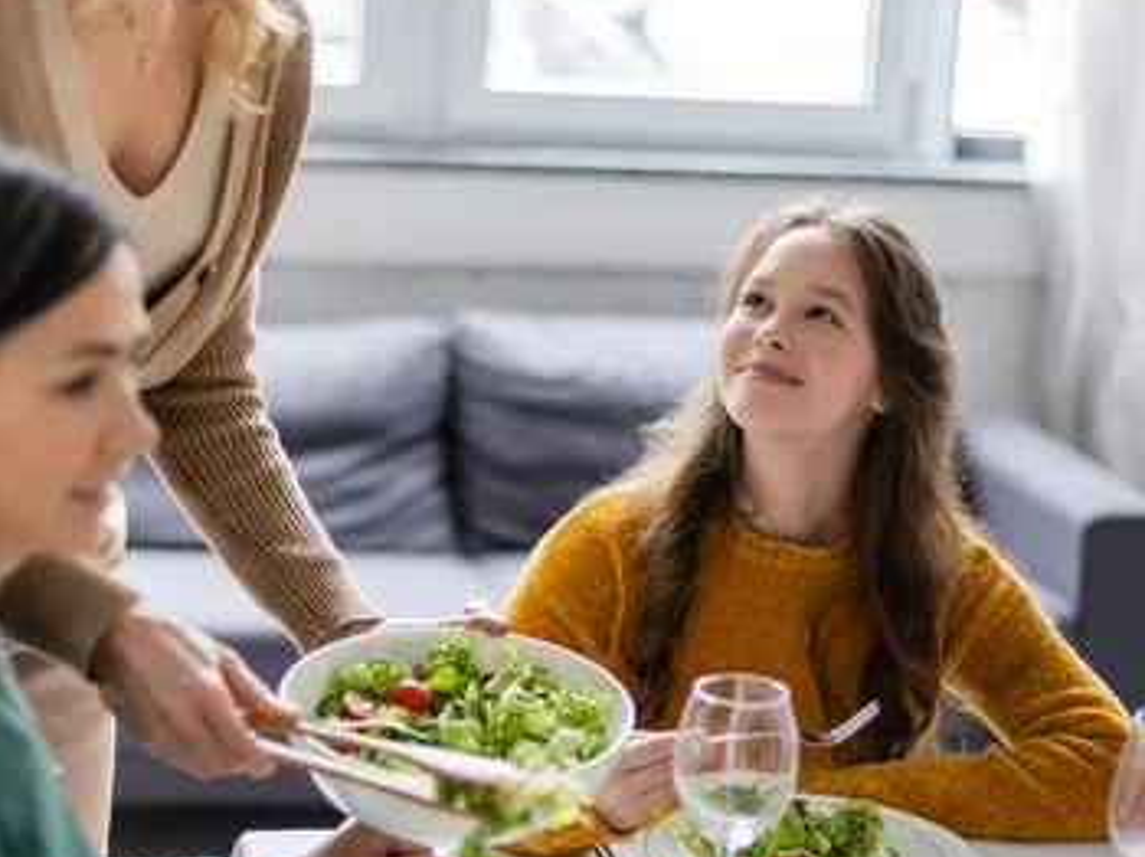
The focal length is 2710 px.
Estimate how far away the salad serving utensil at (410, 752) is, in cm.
162.1
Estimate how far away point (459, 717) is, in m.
2.04
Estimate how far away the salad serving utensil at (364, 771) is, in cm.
159.8
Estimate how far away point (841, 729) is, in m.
2.40
